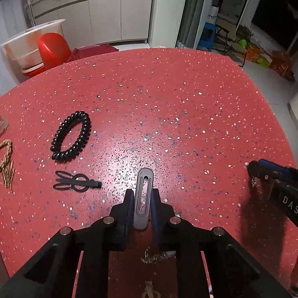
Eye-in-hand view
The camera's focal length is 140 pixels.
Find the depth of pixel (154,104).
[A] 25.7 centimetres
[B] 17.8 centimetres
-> B
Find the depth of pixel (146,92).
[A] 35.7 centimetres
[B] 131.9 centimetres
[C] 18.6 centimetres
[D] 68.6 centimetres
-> C
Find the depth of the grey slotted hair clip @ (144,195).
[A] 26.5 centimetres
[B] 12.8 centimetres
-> B
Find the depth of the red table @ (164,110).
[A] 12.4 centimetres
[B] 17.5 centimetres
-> B
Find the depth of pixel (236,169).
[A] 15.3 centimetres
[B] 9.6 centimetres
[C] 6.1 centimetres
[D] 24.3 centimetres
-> A
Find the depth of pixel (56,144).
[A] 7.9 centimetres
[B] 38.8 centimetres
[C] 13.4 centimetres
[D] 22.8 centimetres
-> C
